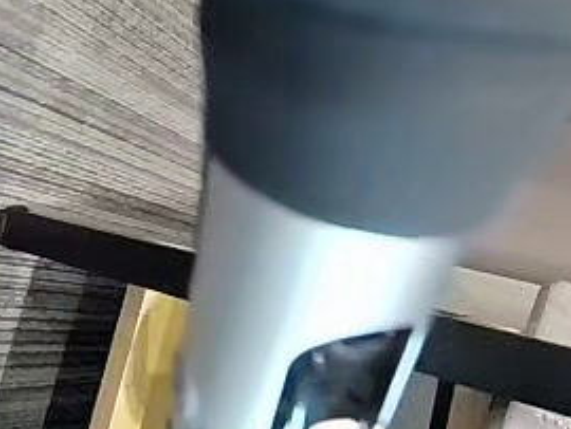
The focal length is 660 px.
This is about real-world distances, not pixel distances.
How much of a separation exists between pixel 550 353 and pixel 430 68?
25.8cm

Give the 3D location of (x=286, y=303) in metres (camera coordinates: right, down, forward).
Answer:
(0.000, 0.011, 0.083)

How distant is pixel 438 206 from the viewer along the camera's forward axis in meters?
0.079

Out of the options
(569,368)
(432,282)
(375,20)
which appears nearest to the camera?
(375,20)

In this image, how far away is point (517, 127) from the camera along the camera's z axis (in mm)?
74

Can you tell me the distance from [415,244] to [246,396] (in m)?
0.031

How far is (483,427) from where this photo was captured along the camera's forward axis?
1.068 ft

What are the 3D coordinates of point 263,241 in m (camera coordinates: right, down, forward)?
(-0.003, 0.003, 0.079)

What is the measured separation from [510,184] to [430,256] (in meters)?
0.012

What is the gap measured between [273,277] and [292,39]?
0.097ft

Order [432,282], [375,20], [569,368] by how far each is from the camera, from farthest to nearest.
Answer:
1. [569,368]
2. [432,282]
3. [375,20]

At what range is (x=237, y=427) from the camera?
94 mm

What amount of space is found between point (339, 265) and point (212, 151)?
0.067 feet

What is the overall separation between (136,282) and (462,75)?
0.318m

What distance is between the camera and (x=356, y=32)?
64mm

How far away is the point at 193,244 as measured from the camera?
659 millimetres

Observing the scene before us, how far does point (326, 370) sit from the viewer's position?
0.088 meters

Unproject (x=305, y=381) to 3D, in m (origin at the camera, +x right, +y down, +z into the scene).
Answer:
(0.002, 0.022, 0.089)

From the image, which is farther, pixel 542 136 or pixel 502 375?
pixel 502 375

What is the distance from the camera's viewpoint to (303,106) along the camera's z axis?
2.72 inches

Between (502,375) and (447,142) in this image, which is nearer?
(447,142)

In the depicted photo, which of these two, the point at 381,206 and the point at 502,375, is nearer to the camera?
the point at 381,206

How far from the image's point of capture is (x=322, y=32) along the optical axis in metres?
0.064
